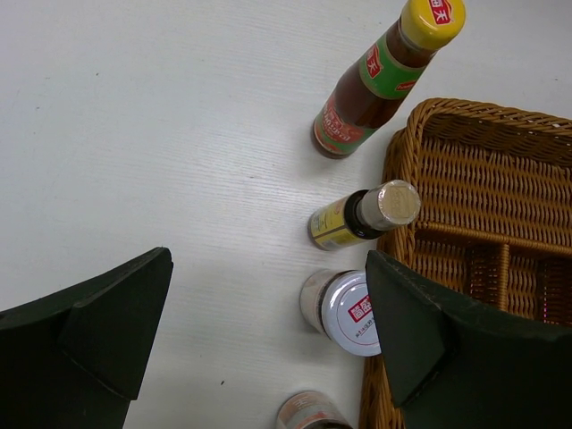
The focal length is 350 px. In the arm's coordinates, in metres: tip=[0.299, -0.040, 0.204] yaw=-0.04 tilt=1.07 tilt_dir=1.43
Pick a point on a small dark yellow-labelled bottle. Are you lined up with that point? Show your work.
Small dark yellow-labelled bottle: at (358, 218)
Spot straight below the gripper: (239, 270)
Offset right in the image ~ 0.073 m
Offset up in the image ~ 0.032 m
Image right, in the arm's axes = (cos(yaw), sin(yaw)) = (cos(-0.04), sin(-0.04)) = (0.999, -0.040)
Image up, in the arm's axes = (-sin(yaw), cos(yaw)) = (0.040, 0.999)
Move = offset right * image right + offset up * image up = 0.073 * (0.999, -0.040) + 0.032 * (0.040, 0.999) = (0.074, 0.029) m
Target = tip + move = (0.299, -0.040) + (0.074, 0.029) = (0.373, -0.011) m
Distance to move = sqrt(0.074**2 + 0.029**2) = 0.079 m
Lined up (within 0.02 m)? 0.079 >= 0.02, so no
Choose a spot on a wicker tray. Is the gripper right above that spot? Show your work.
Wicker tray: at (489, 165)
Spot straight below the gripper: (239, 270)
Offset right in the image ~ 0.272 m
Offset up in the image ~ 0.115 m
Image right, in the arm's axes = (cos(yaw), sin(yaw)) = (cos(-0.04), sin(-0.04)) = (0.999, -0.040)
Image up, in the arm's axes = (-sin(yaw), cos(yaw)) = (0.040, 0.999)
Move = offset right * image right + offset up * image up = 0.272 * (0.999, -0.040) + 0.115 * (0.040, 0.999) = (0.276, 0.104) m
Target = tip + move = (0.299, -0.040) + (0.276, 0.104) = (0.575, 0.064) m
Distance to move = sqrt(0.276**2 + 0.104**2) = 0.295 m
Lined up (within 0.02 m)? 0.295 >= 0.02, so no
